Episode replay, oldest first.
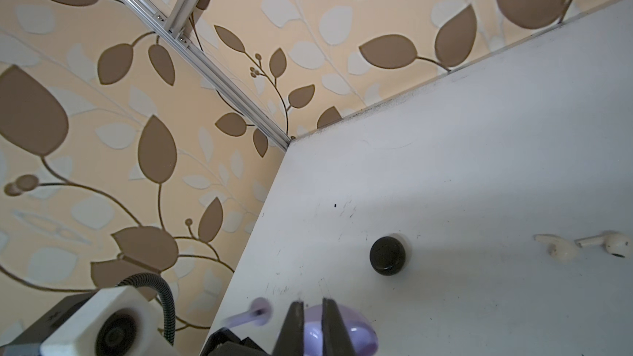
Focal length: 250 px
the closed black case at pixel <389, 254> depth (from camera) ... 33 centimeters
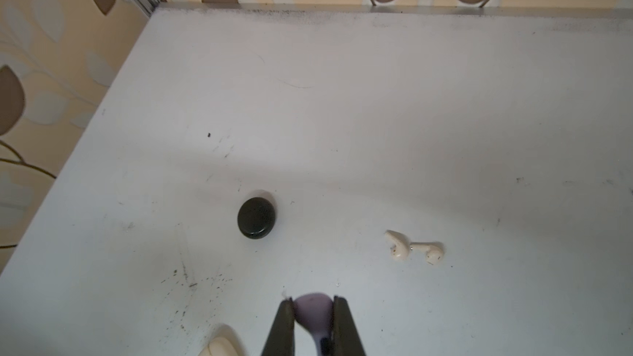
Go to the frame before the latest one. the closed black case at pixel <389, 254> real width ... 5 centimeters
